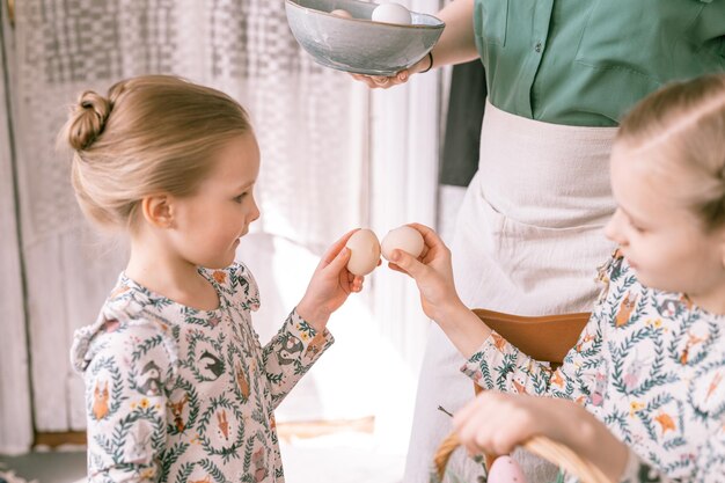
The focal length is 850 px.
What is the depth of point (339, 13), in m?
1.400
